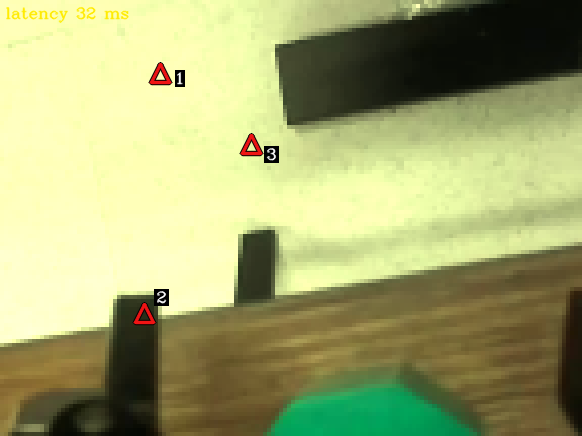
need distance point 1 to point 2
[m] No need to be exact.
0.78 metres
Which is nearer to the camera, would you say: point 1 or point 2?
Point 2
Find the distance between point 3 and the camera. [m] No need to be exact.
0.89 metres
